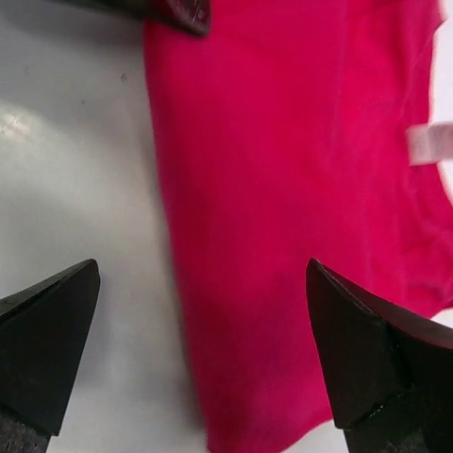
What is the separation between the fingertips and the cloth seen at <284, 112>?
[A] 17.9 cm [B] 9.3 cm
B
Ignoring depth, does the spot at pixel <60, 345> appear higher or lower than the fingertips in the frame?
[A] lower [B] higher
A
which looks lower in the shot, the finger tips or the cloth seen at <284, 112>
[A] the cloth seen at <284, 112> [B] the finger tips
B
